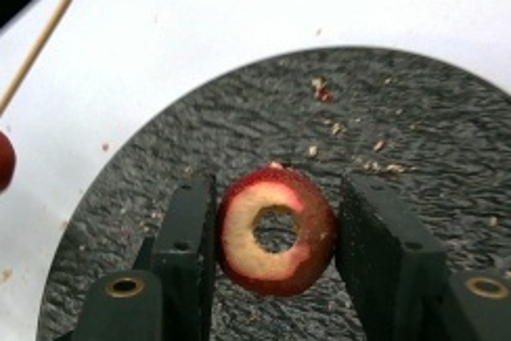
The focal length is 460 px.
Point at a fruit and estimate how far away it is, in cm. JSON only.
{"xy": [273, 189], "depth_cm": 10.2}
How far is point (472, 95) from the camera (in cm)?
17.5
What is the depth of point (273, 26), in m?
0.283
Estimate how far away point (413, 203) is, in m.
0.170
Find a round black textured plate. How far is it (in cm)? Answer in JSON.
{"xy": [476, 164], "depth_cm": 16.4}
